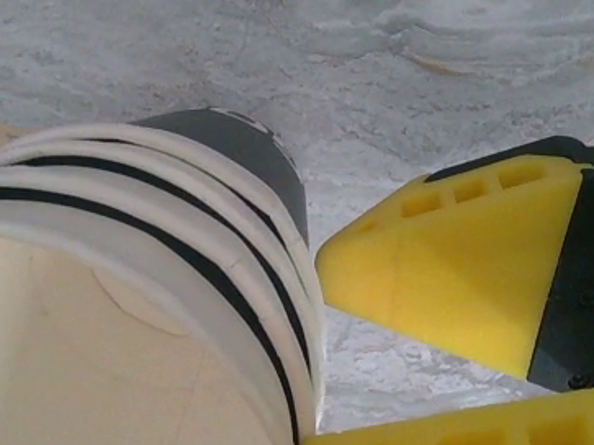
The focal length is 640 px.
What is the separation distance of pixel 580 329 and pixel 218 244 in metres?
0.11

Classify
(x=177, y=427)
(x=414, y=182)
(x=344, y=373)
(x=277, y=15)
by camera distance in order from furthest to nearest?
(x=344, y=373) → (x=277, y=15) → (x=414, y=182) → (x=177, y=427)

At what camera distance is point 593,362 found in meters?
0.16

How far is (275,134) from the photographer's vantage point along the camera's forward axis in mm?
243

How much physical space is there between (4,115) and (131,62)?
0.05m

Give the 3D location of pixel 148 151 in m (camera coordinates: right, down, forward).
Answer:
(-0.025, -0.012, 0.110)

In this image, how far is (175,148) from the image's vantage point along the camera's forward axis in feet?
0.38

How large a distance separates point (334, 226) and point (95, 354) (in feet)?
0.41

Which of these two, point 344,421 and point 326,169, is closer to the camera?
point 326,169

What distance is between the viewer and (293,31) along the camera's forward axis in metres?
0.23

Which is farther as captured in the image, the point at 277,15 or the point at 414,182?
the point at 277,15

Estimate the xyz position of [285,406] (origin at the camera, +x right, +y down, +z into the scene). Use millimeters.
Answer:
(-2, 25, 86)

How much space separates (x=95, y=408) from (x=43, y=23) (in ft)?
0.47

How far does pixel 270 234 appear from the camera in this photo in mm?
118

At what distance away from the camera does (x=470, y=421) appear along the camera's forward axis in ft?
0.30

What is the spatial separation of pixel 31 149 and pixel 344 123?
15.3 centimetres

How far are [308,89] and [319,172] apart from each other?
1.24 inches

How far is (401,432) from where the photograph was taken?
3.66 inches

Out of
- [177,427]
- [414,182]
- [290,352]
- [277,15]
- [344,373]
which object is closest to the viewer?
[290,352]

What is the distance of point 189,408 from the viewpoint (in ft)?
0.48

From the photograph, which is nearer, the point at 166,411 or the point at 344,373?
the point at 166,411

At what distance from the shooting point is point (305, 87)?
0.785 feet

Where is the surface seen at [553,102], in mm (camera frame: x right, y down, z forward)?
(99, -46, 251)
